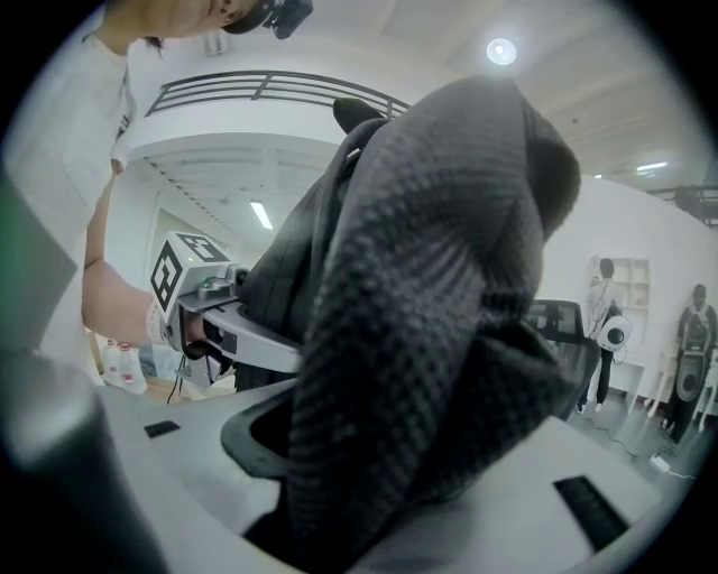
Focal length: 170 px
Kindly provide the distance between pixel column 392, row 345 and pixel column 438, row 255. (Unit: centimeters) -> Roughly 3.9 cm.
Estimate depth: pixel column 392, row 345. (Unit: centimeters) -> 4.9 cm.
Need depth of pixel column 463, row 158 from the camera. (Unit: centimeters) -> Estimated at 5.3 cm.
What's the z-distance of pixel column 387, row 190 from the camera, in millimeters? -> 56 mm.
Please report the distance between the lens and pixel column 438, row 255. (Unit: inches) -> The camera is 2.5 in from pixel column 438, row 255.
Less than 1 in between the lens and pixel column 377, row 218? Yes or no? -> No.
